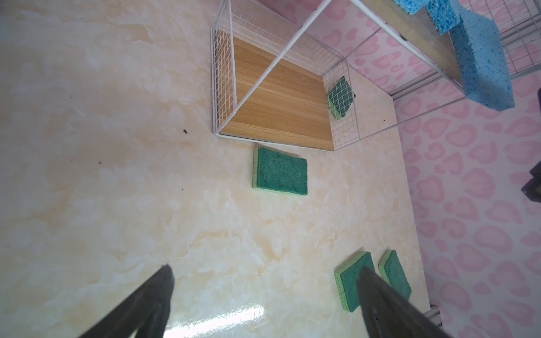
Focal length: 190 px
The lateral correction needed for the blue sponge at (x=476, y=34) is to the right.
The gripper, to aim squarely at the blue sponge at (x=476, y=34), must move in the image up.
